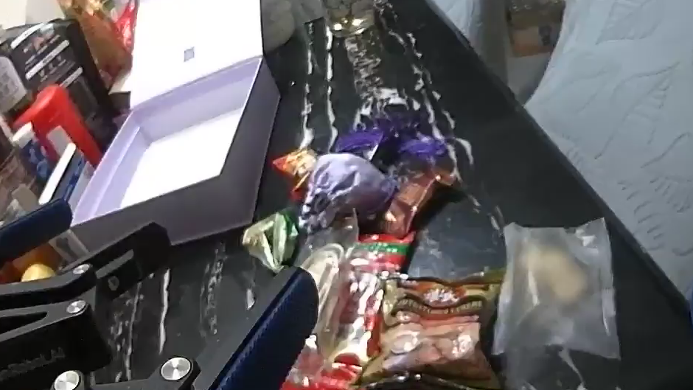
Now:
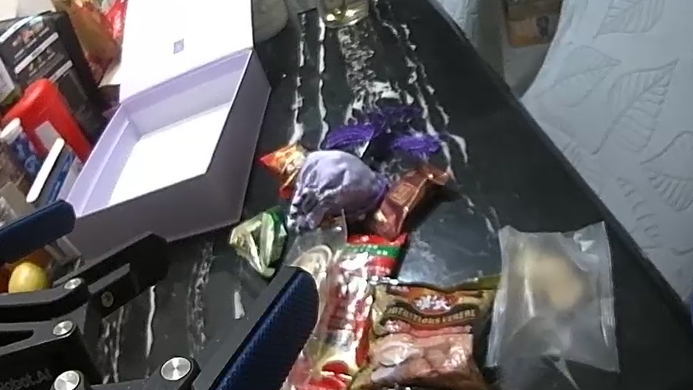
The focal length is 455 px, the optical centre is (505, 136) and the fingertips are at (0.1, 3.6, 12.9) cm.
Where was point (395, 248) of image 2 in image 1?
[404, 246]
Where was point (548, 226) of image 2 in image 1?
[550, 222]
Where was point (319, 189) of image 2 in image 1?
[331, 189]
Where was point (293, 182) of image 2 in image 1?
[305, 183]
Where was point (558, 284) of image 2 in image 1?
[561, 277]
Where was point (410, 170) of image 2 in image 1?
[418, 172]
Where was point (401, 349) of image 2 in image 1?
[411, 338]
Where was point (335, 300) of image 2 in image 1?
[346, 295]
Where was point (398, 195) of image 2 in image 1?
[407, 196]
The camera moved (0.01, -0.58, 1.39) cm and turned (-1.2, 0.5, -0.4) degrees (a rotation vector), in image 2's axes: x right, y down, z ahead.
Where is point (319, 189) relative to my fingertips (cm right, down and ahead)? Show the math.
In image 1: (331, 189)
Lens distortion: small
Without the rotation = (331, 189) rotated by (1.2, -0.5, 0.4) degrees = (326, 178)
Disparity in y = 178 - 189 = -11 px
Pixels from centre = 178 - 136 = 42 px
Depth = (focal length × move down - pixels from centre × move ahead) / disparity = (455 × (-0.58) - 42 × 1.39) / (-11) = (-263.9 - 58.38) / (-11) = -322.28 / (-11) = 29.3 cm
Right of the camera ≈ -12.8 cm
Down from the camera ≈ 3.6 cm
From the fingertips = (right, down, depth) - fingertips = (-12.8, 3.6, 29.3) - (0.1, 3.6, 12.9) = (-12.9, 0.0, 16.4) cm
Would closing now pinch that exact spot? no
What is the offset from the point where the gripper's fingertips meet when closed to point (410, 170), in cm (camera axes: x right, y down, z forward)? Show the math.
In image 1: (418, 172)
Lens distortion: small
Without the rotation = (418, 172) rotated by (1.2, -0.5, 0.4) degrees = (414, 162)
Disparity in y = 162 - 170 = -8 px, too small to triangulate
Depth by eye ≈ 34.7 cm
Right of the camera ≈ -7.4 cm
Down from the camera ≈ 2.7 cm
From the fingertips = (right, down, depth) - fingertips = (-7.4, 2.7, 34.7) - (0.1, 3.6, 12.9) = (-7.5, -0.9, 21.8) cm
Would closing now pinch that exact spot? no
